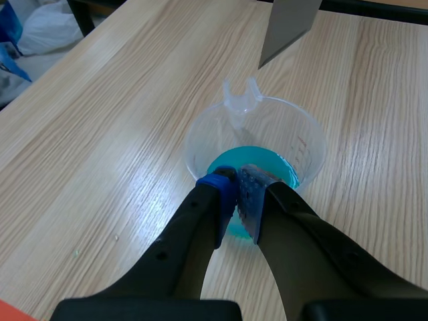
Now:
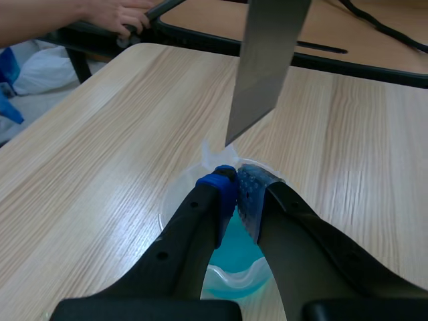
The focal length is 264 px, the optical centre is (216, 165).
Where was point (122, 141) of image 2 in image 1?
[136, 89]
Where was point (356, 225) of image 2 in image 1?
[379, 171]
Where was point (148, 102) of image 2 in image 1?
[161, 50]
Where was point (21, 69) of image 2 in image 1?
[23, 27]
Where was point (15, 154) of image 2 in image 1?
[29, 103]
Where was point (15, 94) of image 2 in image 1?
[20, 54]
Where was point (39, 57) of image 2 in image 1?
[41, 14]
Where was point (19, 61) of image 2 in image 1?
[20, 18]
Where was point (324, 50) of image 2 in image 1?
out of view
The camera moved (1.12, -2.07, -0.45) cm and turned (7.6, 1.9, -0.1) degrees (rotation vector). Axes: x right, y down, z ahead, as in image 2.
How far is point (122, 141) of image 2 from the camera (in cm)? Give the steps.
Same point in image 1: (136, 89)
Lens distortion: small
With the camera's turn undone = (136, 89) rotated by (-7.6, -1.9, 0.1) degrees = (129, 125)
Disparity in y = 125 − 141 = -16 px
Pixels from centre = 125 − 165 = -40 px
Depth = (focal length × move down − pixels from centre × move ahead) / disparity = (264 × (-2.07) − (-40) × (-0.45)) / (-16) = (-546.48 − 18) / (-16) = -564.48 / (-16) = 35.3 cm
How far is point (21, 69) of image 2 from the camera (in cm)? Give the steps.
Same point in image 1: (23, 27)
Lens distortion: small
With the camera's turn undone = (23, 27) rotated by (-7.6, -1.9, 0.1) degrees = (21, 66)
Disparity in y = 66 − 69 = -3 px, too small to triangulate
Depth ≈ 162.3 cm
